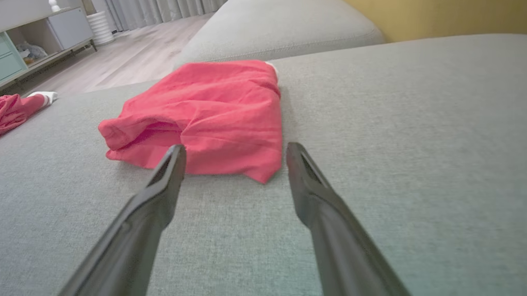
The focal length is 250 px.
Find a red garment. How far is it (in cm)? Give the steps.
Pixel: (208, 109)
Edges: (101, 122), (280, 122)
Span in pixels = 280 - 101 = 179 px
Physical span ≈ 15.8 cm
Distance = focal length × physical span / span in pixels = 250 × 15.8 / 179 = 22.1 cm
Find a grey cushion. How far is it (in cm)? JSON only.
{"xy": [423, 117], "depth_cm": 22.3}
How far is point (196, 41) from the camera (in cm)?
77.9
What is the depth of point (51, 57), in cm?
232.1
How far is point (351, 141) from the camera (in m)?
0.216
